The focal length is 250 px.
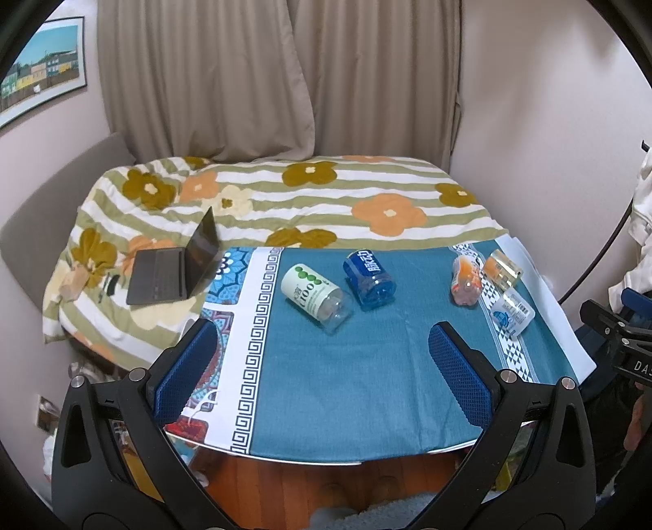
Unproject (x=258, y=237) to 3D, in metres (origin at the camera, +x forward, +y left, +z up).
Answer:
(0.851, 0.229, 0.046)

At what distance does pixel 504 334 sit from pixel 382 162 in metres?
1.10

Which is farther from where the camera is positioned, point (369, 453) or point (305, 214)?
point (305, 214)

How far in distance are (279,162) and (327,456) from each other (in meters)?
1.29

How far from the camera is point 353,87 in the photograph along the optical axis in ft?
3.99

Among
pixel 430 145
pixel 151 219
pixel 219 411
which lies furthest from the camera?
pixel 430 145

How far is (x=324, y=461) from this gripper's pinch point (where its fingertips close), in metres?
0.24

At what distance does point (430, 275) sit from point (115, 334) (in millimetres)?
880

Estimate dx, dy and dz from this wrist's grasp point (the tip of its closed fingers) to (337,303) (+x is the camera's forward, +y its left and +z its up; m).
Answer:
(0.241, -0.020, -0.044)

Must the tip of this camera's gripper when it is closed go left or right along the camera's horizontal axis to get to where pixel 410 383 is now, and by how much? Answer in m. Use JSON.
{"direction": "right", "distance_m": 0.123}

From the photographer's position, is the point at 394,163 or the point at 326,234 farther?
the point at 394,163

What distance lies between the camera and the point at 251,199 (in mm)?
1036

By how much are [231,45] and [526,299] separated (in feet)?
5.17

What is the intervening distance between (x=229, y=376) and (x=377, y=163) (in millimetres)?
1197

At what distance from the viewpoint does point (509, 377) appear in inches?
2.43

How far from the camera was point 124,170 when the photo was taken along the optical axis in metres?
0.89

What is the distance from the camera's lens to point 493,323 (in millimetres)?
367

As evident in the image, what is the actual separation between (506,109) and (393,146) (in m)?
0.77

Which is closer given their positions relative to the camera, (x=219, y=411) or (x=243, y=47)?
(x=219, y=411)

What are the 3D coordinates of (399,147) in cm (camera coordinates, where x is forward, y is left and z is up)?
(144.9, -47.4, 65.7)

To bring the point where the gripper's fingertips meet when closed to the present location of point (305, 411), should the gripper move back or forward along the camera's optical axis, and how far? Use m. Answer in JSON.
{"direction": "forward", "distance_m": 0.153}

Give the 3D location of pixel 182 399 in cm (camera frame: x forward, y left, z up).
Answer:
(7.0, 5.3, -5.5)

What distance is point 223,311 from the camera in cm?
40.6

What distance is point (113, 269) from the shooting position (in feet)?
2.27

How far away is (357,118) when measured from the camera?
4.353 feet

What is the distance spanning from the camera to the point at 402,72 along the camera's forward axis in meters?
1.12

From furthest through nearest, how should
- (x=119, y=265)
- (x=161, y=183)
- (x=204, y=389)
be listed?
(x=161, y=183), (x=119, y=265), (x=204, y=389)
